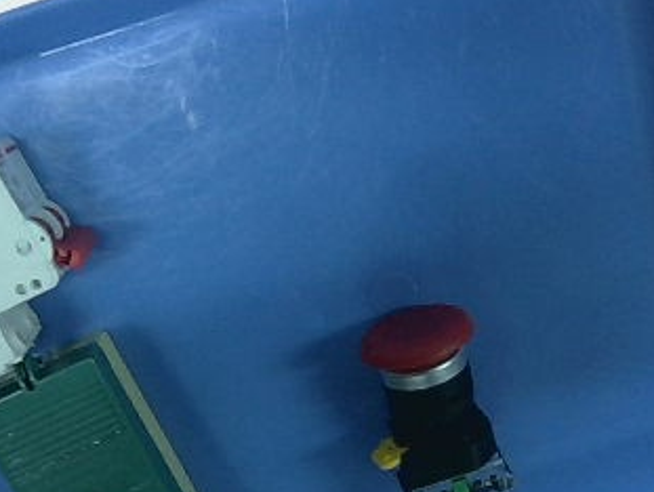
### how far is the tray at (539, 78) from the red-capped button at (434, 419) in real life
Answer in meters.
About 0.116 m.

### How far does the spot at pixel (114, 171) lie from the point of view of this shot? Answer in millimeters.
I'd estimate 317 mm.

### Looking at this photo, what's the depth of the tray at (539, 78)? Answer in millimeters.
It's roughly 325 mm from the lens.

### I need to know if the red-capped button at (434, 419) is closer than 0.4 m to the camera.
yes

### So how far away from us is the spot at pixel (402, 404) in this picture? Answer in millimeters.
312 mm or so.

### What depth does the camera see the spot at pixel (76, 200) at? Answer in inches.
12.5 in, roughly.

